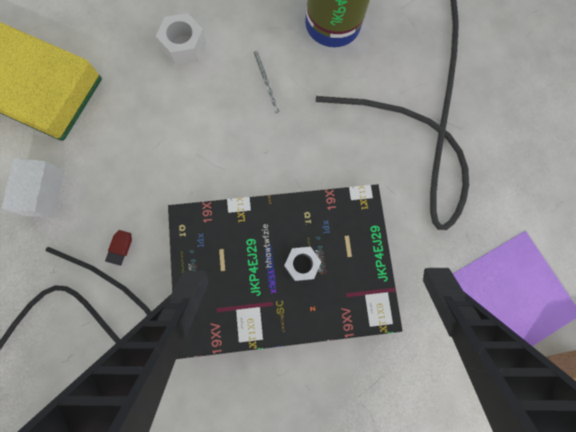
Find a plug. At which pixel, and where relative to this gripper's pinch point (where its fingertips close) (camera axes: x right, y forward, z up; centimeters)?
(118, 247), offset (-15.7, 16.7, -0.2)

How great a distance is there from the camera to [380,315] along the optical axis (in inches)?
12.13

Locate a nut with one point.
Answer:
[310, 256]

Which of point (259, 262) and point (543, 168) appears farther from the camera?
point (543, 168)

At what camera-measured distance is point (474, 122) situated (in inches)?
14.48

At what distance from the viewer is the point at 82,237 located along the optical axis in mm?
333

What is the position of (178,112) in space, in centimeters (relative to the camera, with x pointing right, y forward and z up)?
(-10.5, 36.0, 9.9)

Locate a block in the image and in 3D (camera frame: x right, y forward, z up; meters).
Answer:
(33, 188), at (-0.212, 0.312, 0.023)

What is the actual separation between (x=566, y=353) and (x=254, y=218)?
0.962ft

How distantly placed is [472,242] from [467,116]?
12.5cm

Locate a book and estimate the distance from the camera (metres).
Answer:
(262, 282), 0.310 metres

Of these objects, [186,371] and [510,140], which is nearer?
[186,371]

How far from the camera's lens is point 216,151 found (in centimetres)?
35.3

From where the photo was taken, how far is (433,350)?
324mm

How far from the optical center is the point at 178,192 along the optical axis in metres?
0.344

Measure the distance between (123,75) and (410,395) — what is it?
394 millimetres

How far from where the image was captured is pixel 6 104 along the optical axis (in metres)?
0.325

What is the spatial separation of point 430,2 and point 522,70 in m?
0.119

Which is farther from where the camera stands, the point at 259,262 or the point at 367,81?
the point at 367,81

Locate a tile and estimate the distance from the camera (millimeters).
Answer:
[519,289], 335 millimeters

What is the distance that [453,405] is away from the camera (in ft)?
1.035

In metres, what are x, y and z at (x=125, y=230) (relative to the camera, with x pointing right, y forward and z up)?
(-0.146, 0.336, -0.013)
